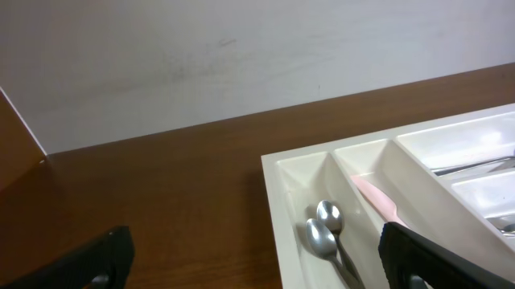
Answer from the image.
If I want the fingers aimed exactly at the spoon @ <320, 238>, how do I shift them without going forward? The offset is 6.4cm right and 13.1cm down.
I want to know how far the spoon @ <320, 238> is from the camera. I'd estimate 26.7cm.
